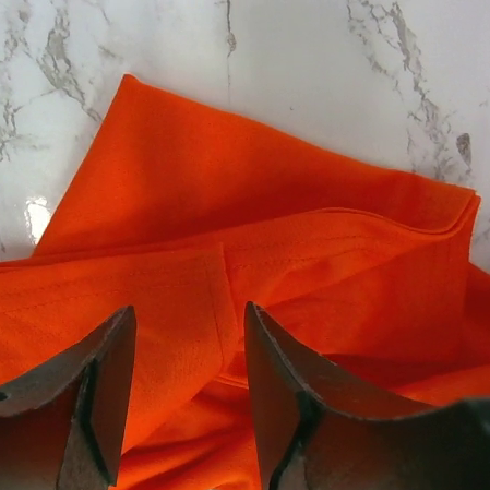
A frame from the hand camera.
<question>Given the gripper's current pointing direction, how far ahead of the fingertips is the orange t-shirt at pixel <198, 212> in meters? Digits only.</question>
<answer>0.055</answer>
<question>Is the orange t-shirt at pixel <198, 212> left or right of the gripper, and by how much in meters? Digits only. Positive means right.</question>
<answer>+0.004</answer>
